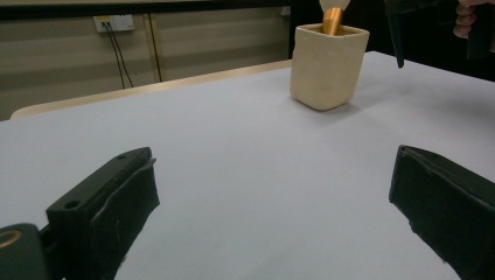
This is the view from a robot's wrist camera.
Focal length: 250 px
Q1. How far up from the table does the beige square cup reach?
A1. 10.9 cm

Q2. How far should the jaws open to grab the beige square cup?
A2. 9.7 cm

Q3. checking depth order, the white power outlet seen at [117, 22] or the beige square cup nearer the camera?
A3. the beige square cup

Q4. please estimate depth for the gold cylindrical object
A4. 36.6 cm

